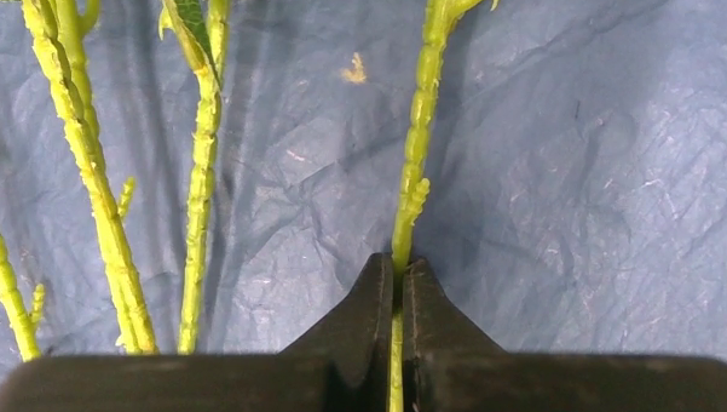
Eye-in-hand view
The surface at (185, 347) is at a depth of 16 cm.
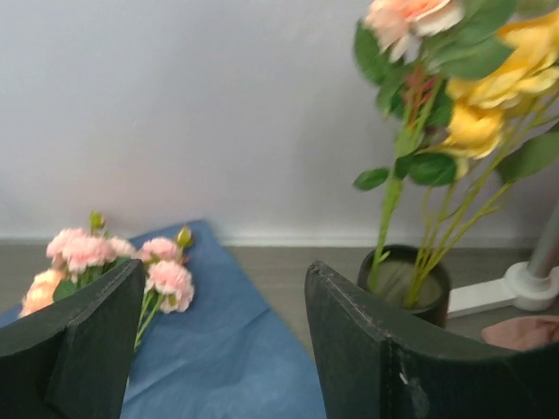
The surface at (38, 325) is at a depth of 8 cm.
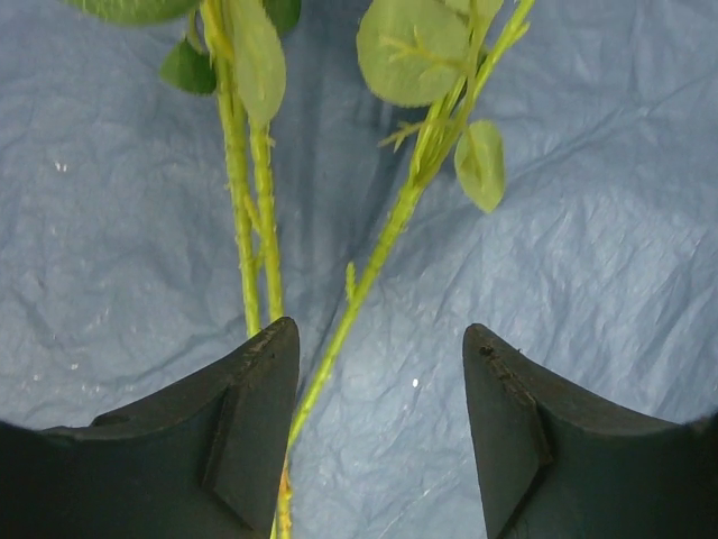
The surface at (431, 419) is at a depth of 22 cm.
